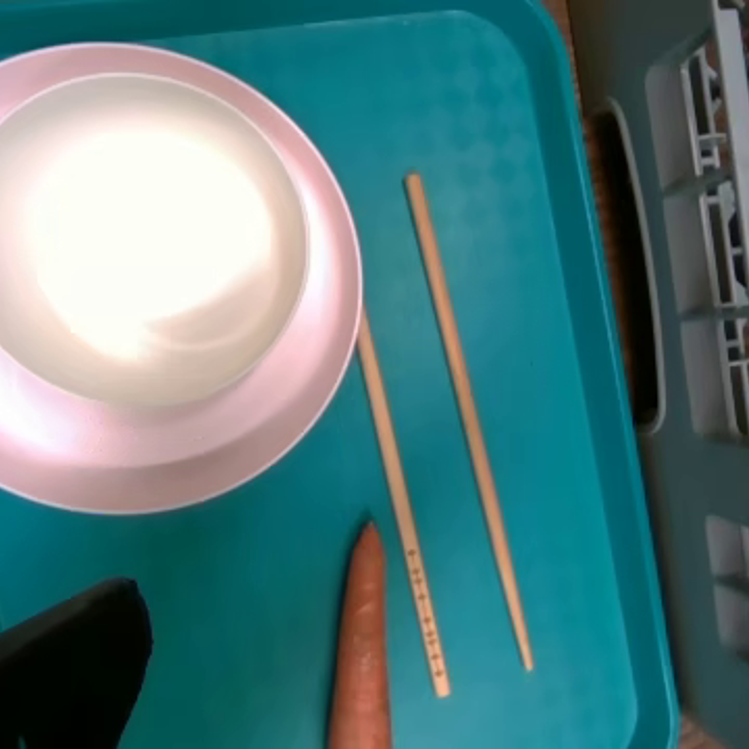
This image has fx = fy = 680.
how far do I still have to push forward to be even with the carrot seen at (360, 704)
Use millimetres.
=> 128 millimetres.
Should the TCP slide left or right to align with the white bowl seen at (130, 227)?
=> Left.
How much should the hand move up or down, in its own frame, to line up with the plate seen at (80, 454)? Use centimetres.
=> 8.0 centimetres down.
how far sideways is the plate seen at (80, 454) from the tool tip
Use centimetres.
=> 16.2 centimetres left.
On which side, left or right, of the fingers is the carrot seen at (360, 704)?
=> Left.
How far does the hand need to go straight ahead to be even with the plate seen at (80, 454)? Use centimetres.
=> 16.5 centimetres.
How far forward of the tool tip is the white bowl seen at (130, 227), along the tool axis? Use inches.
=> 8.2 inches.
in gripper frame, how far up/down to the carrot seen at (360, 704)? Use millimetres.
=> 182 millimetres down.
